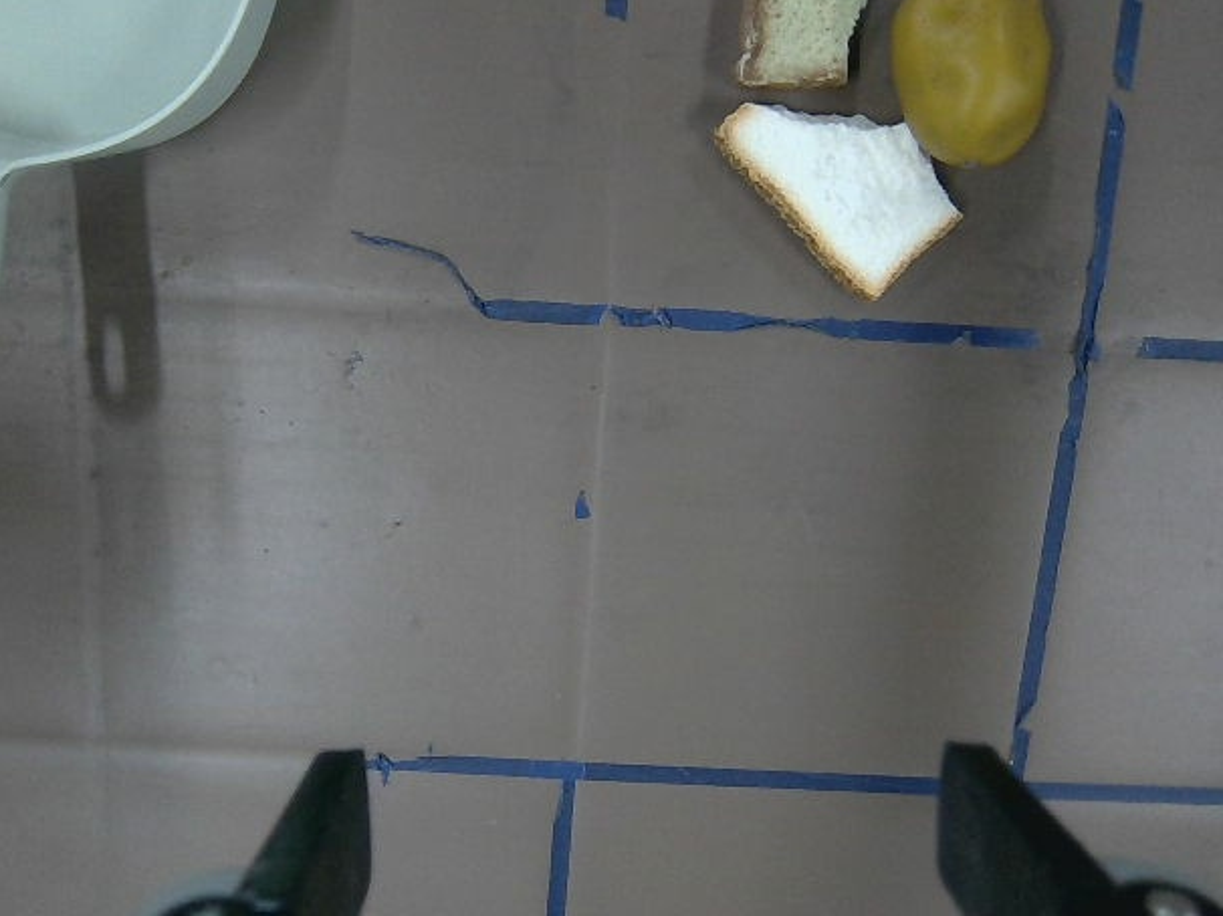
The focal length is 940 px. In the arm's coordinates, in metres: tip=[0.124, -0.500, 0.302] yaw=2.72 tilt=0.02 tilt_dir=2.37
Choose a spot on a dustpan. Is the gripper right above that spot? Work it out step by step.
Dustpan: at (73, 53)
Spot straight below the gripper: (596, 475)
Offset right in the picture ≈ -0.236 m
Offset up in the picture ≈ 0.203 m
Picture right, in the arm's axes = (cos(yaw), sin(yaw)) = (cos(2.72), sin(2.72)) = (-0.912, 0.409)
Picture up, in the arm's axes = (-sin(yaw), cos(yaw)) = (-0.409, -0.912)
Move = offset right · picture right + offset up · picture up = -0.236 · (-0.912, 0.409) + 0.203 · (-0.409, -0.912) = (0.132, -0.282) m
Goal = tip + move = (0.124, -0.500) + (0.132, -0.282) = (0.256, -0.782) m
Distance to move = √(0.132² + (-0.282)²) = 0.311 m
Lined up (within 0.02 m)? 0.311 ≥ 0.02, so no
